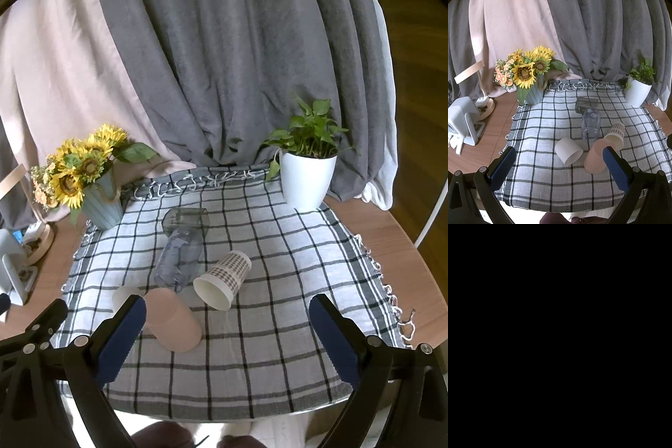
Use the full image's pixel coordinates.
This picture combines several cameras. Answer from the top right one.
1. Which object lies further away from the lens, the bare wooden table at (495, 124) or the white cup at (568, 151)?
bare wooden table
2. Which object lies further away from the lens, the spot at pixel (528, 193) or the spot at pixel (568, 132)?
spot at pixel (568, 132)
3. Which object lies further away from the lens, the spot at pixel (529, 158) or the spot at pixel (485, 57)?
spot at pixel (485, 57)
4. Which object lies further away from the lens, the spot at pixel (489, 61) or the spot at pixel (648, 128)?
spot at pixel (489, 61)
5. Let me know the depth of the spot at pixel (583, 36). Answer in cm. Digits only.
40.3
